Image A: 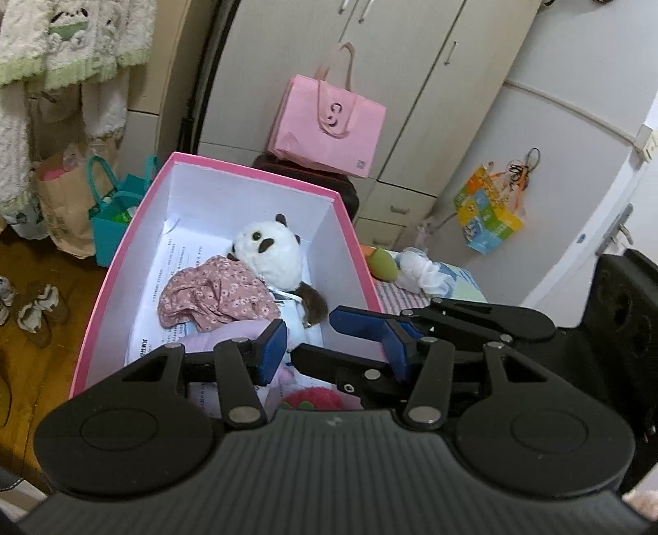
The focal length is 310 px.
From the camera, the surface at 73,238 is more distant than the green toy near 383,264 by 27.6 centimetres.
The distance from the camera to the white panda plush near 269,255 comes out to 31.5 centimetres.
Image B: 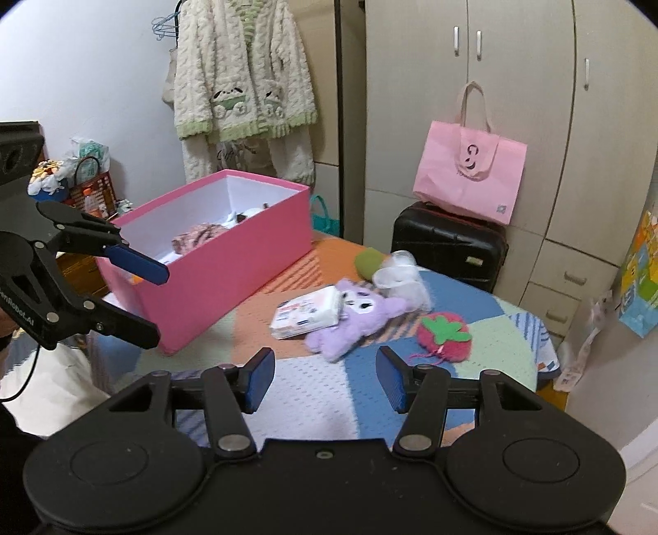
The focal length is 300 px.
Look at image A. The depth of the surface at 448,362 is 8.6 centimetres.
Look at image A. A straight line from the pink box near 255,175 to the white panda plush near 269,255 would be 9.5 centimetres long.
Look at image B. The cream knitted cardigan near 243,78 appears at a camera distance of 86.2 centimetres.
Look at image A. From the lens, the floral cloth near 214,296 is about 25.3 centimetres away.
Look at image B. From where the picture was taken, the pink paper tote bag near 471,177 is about 78.4 centimetres away.
